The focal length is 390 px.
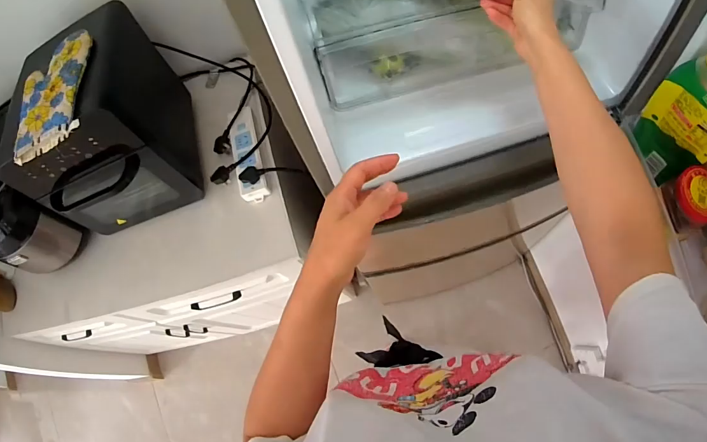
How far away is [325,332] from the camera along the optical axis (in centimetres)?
37.2

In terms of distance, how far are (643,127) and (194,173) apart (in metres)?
0.735

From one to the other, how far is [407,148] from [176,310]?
2.054ft

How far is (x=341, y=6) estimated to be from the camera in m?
0.479

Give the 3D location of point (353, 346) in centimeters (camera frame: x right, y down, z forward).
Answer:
(-0.5, 44.6, 134.5)

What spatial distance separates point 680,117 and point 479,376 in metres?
0.352

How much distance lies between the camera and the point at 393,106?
549mm

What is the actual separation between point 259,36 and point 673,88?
1.366 feet

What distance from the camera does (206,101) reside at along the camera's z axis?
2.632 ft

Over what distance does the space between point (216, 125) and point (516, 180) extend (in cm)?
61.0

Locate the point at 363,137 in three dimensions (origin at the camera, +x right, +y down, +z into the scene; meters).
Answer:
(0.013, -0.108, 0.502)

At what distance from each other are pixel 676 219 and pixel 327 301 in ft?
1.307

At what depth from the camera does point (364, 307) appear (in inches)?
54.12

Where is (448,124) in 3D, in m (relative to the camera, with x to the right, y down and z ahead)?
(0.132, -0.133, 0.525)

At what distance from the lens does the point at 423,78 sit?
0.554 meters

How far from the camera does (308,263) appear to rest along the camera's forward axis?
1.163 ft

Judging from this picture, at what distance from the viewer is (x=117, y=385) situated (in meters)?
1.315

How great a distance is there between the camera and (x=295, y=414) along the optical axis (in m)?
0.357
